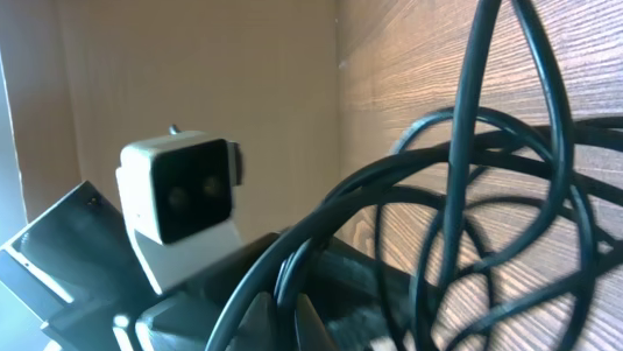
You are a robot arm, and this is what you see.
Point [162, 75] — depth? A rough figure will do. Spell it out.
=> Seven hundred ninety-eight millimetres.
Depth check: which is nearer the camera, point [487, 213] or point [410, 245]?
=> Point [487, 213].
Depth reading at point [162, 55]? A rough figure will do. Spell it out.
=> Seven hundred ninety-one millimetres.
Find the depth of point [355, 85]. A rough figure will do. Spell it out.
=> Six hundred eighty-four millimetres.
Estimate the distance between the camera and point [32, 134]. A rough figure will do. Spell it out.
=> Eight hundred eleven millimetres.
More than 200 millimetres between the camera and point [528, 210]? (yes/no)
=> Yes.
